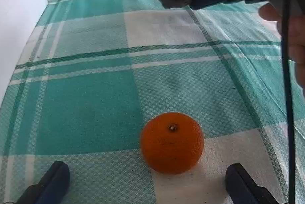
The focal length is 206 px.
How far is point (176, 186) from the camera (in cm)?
10.9
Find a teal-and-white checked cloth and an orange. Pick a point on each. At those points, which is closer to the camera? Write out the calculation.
Teal-and-white checked cloth: at (88, 103), depth ≈ 14.5 cm
Orange: at (172, 143), depth ≈ 9.9 cm
Depths: 9.9 < 14.5
Closer to the camera: orange
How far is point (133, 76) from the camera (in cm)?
16.2
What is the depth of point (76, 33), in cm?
20.4
